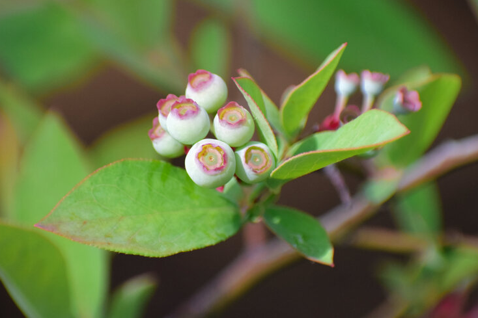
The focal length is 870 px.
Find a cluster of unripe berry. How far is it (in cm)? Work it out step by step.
Location: (223, 127)
Endpoints: (167, 96), (264, 179)
Size in pixels = √((264 - 167)² + (179 - 96)²) = 128 px
True size ≈ 2.0 cm
Depth = focal length · true size / size in pixels = 870 · 2.0 / 128 = 13.6 cm
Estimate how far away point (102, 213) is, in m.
0.136
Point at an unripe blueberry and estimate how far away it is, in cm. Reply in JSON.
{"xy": [210, 163], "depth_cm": 13.3}
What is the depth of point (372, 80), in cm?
15.9
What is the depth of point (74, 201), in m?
0.136
